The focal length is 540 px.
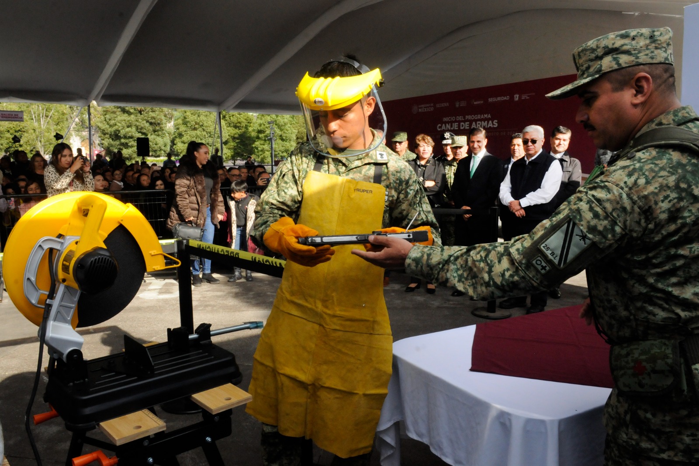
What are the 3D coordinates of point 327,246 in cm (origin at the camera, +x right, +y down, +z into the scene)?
(-8, 5, 191)

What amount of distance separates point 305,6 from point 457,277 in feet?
33.2

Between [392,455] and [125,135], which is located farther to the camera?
[125,135]

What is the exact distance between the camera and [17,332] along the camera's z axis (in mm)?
5430

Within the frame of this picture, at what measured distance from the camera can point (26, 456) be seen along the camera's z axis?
313 cm

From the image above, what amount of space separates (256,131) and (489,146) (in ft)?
139

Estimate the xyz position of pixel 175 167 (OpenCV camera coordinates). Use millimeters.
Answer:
(-3918, -1480, 12086)

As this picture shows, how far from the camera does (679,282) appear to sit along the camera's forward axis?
4.36 feet

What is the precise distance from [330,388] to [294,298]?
1.29 ft

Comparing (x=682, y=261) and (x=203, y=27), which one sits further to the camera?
(x=203, y=27)

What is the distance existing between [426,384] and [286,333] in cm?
61

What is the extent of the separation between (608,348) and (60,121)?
68.9 meters

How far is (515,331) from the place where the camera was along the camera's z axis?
7.93ft

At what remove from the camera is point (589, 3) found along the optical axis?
8.50 m

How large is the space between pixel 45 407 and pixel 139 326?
1.86 metres

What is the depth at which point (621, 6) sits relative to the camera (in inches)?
318

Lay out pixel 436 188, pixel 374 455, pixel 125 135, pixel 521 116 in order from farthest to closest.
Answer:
pixel 125 135
pixel 521 116
pixel 436 188
pixel 374 455

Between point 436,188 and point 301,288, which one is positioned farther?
point 436,188

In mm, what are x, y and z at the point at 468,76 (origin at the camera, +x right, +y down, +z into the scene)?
(2538, -3327, 11406)

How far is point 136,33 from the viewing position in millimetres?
10578

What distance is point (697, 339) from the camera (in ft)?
4.41

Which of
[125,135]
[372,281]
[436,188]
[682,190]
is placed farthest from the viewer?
[125,135]

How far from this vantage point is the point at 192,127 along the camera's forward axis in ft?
200
